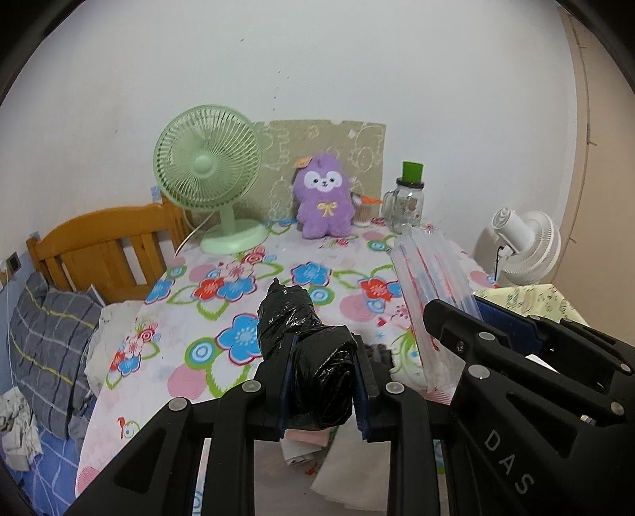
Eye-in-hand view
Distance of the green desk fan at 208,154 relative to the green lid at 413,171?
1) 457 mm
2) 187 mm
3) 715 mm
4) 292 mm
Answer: 1)
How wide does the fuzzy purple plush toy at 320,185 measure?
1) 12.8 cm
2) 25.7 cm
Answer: 1)
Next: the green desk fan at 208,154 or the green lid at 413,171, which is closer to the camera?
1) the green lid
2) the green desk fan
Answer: 2)
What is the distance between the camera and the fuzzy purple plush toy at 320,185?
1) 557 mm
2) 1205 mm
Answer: 1)
